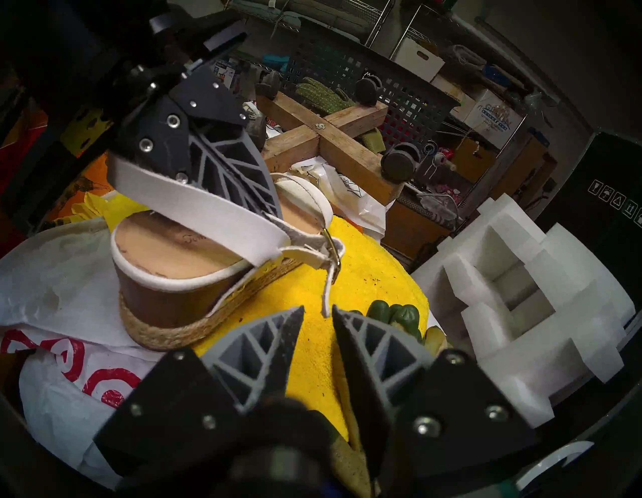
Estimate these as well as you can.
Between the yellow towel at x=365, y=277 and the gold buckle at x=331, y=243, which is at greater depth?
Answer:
yellow towel
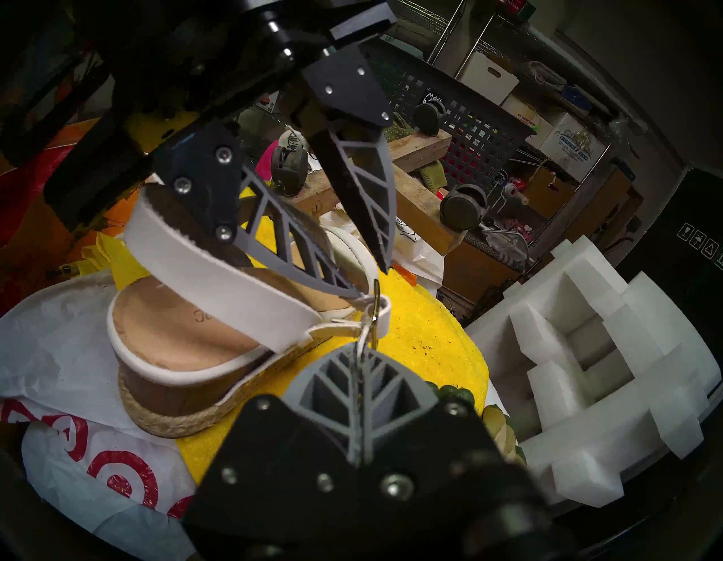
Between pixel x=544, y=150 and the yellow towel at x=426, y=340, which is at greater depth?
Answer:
pixel x=544, y=150
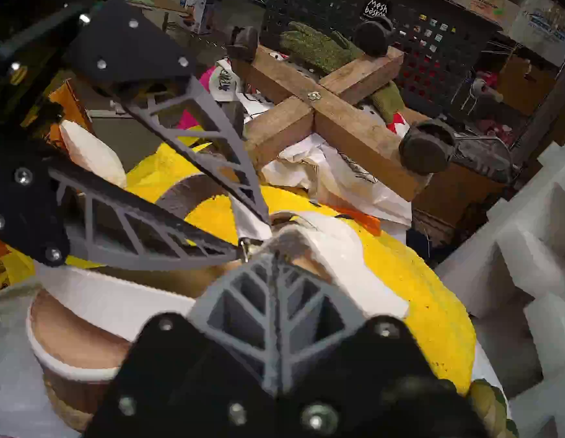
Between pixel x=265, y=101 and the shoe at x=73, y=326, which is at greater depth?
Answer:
pixel x=265, y=101
